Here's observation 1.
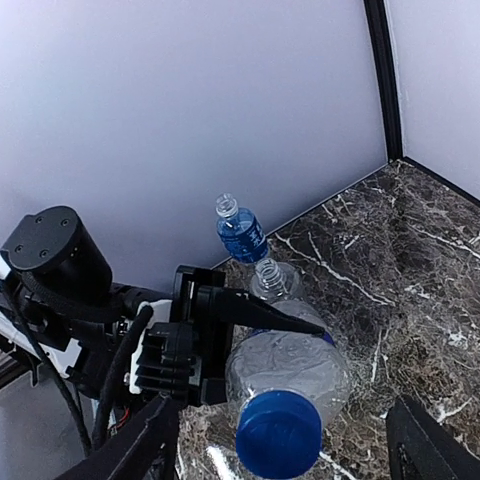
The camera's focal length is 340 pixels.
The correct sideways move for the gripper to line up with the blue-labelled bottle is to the left.
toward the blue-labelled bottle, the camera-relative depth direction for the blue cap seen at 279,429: farther
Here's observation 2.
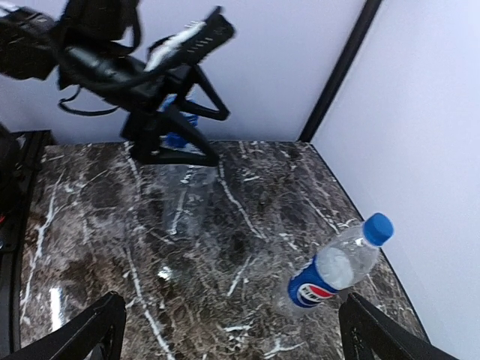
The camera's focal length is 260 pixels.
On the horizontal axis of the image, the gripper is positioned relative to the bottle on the left.
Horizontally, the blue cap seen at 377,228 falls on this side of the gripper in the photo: right
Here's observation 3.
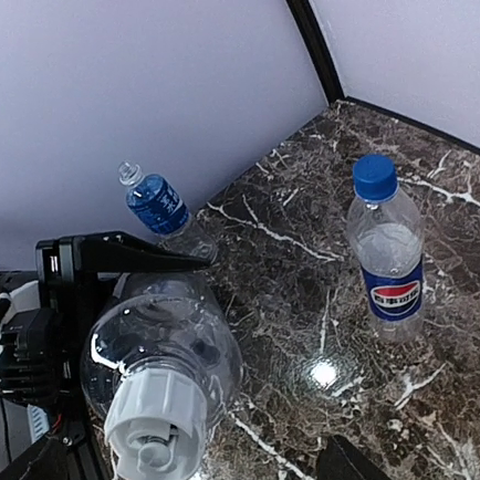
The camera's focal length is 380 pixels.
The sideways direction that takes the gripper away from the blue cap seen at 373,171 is left.
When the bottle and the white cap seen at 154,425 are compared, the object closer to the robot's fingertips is the white cap.
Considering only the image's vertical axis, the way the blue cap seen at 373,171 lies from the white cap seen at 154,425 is up.
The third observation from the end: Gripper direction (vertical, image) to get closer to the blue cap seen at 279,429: down.
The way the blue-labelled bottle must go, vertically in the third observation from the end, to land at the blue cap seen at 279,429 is down.
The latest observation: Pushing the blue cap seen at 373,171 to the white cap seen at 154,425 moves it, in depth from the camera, closer
